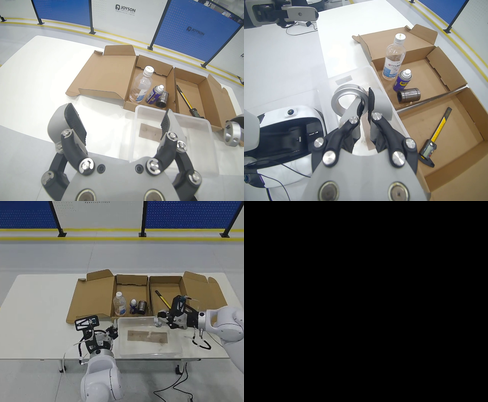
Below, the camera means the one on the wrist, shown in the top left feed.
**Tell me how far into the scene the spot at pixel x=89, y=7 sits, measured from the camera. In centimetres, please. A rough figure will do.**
approx. 178 cm

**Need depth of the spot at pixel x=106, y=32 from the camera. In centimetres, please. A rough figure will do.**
approx. 219 cm

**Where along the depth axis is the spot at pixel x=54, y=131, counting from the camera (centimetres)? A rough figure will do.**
approx. 9 cm

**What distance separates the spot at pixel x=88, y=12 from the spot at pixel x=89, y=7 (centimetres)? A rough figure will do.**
approx. 10 cm

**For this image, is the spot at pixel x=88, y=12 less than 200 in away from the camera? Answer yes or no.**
yes

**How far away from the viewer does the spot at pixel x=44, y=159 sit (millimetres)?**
approx. 289 mm

